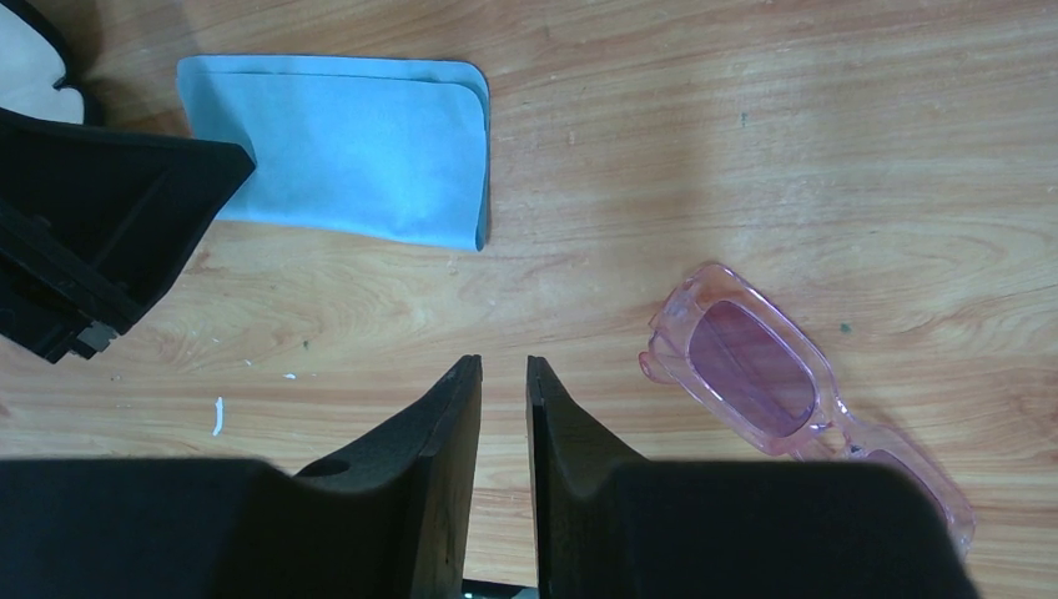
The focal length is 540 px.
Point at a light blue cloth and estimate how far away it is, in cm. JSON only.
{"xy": [362, 130], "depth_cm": 20.8}
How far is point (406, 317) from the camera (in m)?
0.241
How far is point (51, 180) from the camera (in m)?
0.160
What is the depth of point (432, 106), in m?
0.195
